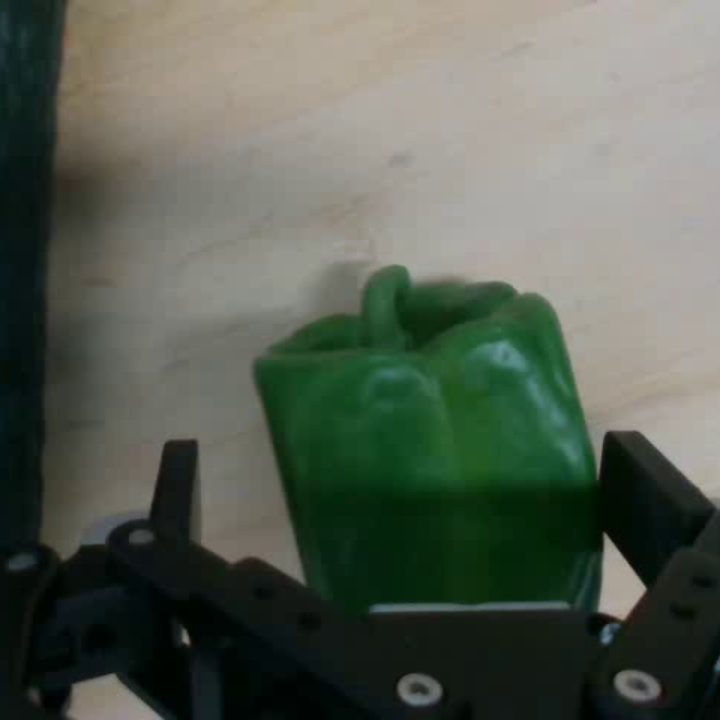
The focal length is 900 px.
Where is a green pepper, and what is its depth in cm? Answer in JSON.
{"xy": [434, 449], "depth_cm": 16.6}
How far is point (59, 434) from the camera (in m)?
0.24
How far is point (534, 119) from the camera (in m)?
0.22
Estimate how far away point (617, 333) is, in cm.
22.1
